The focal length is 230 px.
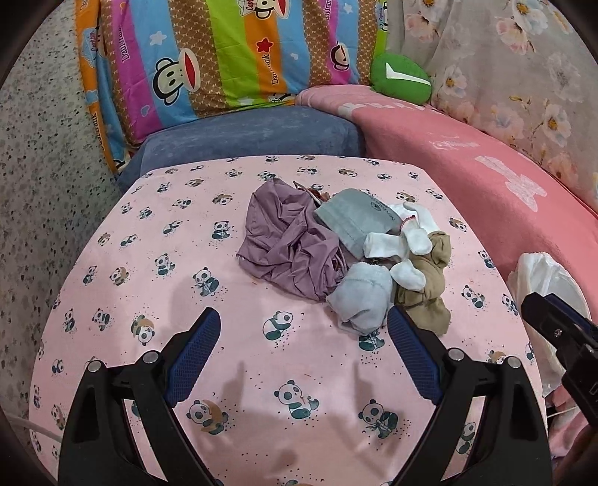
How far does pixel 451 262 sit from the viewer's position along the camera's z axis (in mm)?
257

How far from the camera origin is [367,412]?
0.14 metres

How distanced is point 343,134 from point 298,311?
651 millimetres

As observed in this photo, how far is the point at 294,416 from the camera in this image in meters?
0.14

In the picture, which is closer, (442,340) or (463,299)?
(442,340)

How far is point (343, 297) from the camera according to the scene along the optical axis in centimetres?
17.9

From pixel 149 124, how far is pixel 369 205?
0.85 m

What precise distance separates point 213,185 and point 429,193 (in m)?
0.39

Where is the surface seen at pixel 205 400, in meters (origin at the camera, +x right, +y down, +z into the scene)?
(-0.082, 0.129, 0.147)

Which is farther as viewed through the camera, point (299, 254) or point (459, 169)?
point (459, 169)

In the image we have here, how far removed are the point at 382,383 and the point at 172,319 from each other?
0.21 metres

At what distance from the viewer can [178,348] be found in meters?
0.07

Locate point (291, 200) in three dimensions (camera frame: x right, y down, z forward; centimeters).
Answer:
(-1.4, -4.9, 25.0)

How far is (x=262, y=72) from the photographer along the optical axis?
0.72m

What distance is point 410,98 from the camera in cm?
93.2

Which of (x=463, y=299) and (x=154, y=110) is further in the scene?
(x=154, y=110)

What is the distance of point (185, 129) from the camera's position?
2.143ft

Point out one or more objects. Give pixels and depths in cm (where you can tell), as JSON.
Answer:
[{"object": "crumpled purple garment", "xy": [284, 243], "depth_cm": 20.9}, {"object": "white bag-lined basket", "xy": [546, 284]}, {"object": "striped monkey-print pillow", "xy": [224, 56], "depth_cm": 59.1}, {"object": "light blue-grey sock", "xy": [363, 295], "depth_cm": 17.3}, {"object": "pink panda-print table", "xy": [157, 284], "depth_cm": 22.6}, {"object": "blue cushion", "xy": [254, 135], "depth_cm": 59.1}]
